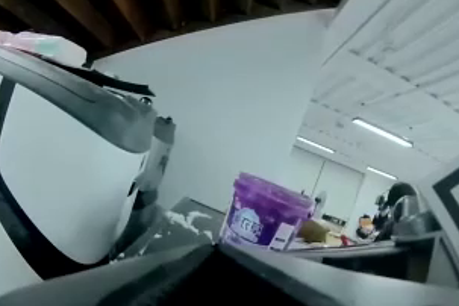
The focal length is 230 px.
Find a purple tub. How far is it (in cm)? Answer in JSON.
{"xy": [268, 211], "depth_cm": 38.4}
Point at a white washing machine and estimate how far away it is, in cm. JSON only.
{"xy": [52, 165], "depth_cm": 39.5}
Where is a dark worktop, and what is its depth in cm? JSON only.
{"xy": [182, 215], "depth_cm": 53.9}
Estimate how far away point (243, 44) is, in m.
1.699
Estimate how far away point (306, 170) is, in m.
4.182
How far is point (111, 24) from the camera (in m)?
1.553
